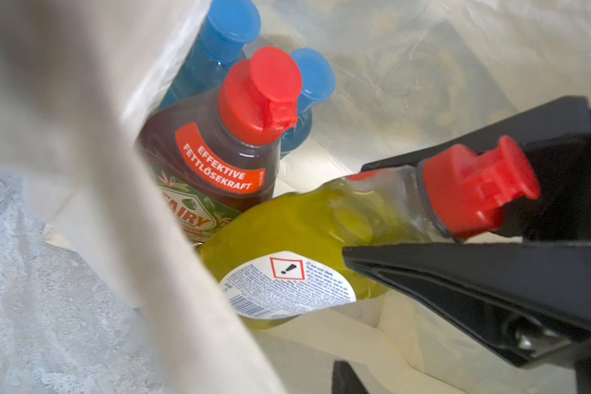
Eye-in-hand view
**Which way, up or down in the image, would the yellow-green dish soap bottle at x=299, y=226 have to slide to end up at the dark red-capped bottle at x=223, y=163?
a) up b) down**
a

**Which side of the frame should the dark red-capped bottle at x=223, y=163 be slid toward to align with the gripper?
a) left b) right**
b

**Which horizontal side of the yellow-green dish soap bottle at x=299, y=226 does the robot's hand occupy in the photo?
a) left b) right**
a

